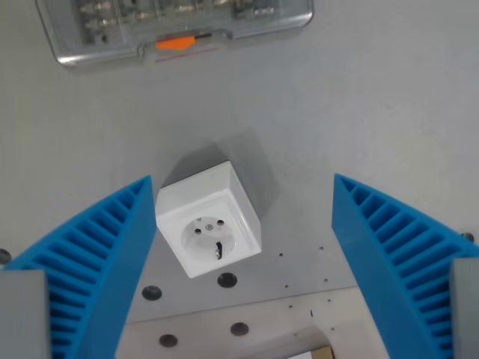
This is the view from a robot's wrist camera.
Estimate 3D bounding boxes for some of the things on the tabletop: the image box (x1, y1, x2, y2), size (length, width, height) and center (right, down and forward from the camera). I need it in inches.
white power socket: [156, 162, 261, 277]; [2.5, 2.4, 2.0]; [-0.9, 1.1, 13.7] in

